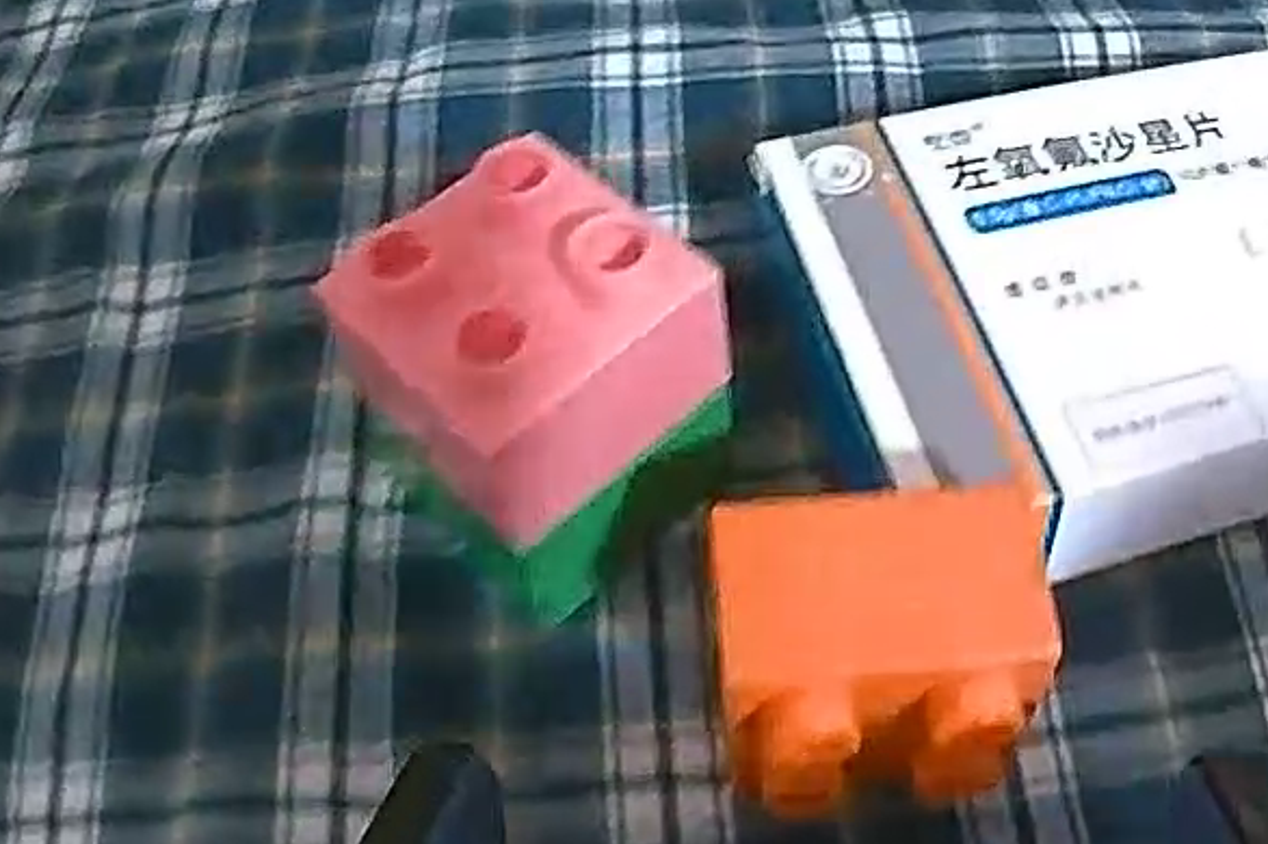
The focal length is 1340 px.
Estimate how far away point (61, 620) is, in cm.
14.7
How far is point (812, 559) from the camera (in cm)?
12.3
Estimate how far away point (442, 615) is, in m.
0.151
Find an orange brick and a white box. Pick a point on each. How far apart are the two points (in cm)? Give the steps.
Orange brick: at (881, 643), depth ≈ 11.9 cm
White box: at (1191, 297), depth ≈ 15.7 cm
Gap in the image plane ≈ 5.2 cm
Depth gap = 15.7 - 11.9 = 3.8 cm
Distance = √(gap in the image plane² + depth gap²) = √(5.2² + 3.8²) = 6.4 cm
